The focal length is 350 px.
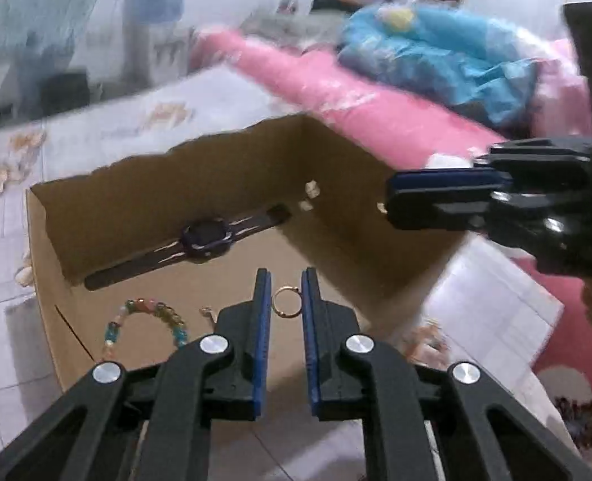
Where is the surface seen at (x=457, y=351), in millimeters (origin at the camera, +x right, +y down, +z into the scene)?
(155, 111, 296)

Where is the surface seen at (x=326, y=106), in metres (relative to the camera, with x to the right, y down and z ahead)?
(0.056, -0.235, 0.576)

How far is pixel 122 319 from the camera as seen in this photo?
0.274 m

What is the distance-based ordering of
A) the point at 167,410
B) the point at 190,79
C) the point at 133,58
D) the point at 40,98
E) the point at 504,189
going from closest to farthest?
the point at 167,410
the point at 504,189
the point at 190,79
the point at 40,98
the point at 133,58

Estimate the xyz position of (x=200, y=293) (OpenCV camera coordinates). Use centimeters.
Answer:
(-8.8, 5.0, 31.0)

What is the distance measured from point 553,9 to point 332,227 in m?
2.600

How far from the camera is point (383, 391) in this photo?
0.067 meters

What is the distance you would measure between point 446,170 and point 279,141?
238 millimetres

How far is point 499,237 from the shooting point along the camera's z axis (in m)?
0.114

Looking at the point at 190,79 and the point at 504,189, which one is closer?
the point at 504,189

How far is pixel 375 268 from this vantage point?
357 millimetres

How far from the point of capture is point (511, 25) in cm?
62.9

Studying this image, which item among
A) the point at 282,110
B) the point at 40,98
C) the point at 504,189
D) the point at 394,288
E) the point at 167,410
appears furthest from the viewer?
the point at 40,98

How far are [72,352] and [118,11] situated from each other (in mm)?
2073

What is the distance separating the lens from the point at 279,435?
0.231 m

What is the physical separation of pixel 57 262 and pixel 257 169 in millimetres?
224

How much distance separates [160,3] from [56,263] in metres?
1.848

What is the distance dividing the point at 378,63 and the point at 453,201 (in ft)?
2.293

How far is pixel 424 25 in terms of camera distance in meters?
0.718

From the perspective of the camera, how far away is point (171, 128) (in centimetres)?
52.0

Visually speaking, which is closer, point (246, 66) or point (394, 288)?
point (394, 288)

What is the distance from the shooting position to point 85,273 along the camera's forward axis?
294 mm

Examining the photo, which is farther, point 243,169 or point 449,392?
point 243,169
